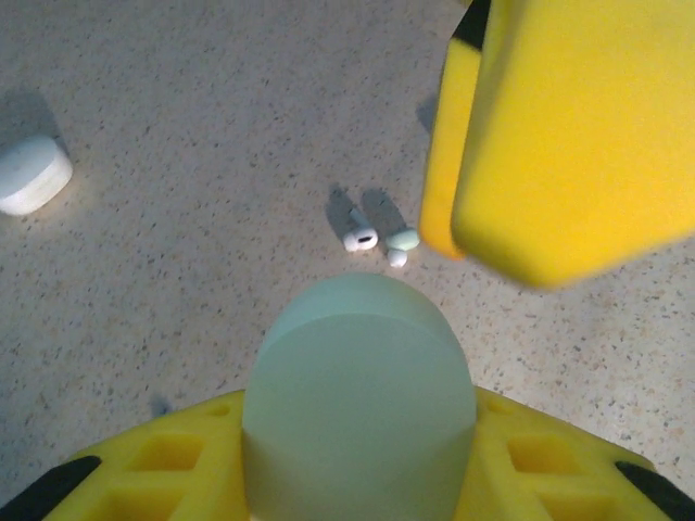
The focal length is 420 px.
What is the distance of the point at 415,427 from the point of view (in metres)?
0.066

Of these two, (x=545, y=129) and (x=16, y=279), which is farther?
(x=16, y=279)

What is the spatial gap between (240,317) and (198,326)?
26 millimetres

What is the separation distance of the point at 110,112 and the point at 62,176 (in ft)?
0.245

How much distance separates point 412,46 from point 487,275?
0.220 metres

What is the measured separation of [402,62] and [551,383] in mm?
272

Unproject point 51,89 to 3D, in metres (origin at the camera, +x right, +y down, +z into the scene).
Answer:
(-0.254, -0.146, 0.359)

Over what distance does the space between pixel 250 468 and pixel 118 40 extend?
0.439 metres

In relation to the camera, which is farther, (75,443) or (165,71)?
(165,71)

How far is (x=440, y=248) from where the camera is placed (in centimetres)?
12.6

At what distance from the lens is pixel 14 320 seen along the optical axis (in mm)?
263

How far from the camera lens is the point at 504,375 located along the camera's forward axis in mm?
234

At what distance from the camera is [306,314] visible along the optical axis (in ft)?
0.227

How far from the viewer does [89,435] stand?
0.230 m

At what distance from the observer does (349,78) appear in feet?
1.141

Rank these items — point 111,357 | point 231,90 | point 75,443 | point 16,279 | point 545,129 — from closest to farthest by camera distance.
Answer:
point 545,129, point 75,443, point 111,357, point 16,279, point 231,90

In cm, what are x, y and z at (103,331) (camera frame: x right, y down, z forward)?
(-14.9, 4.4, 25.7)

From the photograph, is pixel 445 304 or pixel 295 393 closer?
pixel 295 393

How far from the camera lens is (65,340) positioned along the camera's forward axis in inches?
10.07

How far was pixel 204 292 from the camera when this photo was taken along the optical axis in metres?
0.266

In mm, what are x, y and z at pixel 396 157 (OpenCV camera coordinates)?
(36, -74, 307)

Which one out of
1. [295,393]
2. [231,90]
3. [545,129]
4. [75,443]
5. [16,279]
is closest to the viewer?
[545,129]

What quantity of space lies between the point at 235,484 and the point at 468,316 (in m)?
0.207
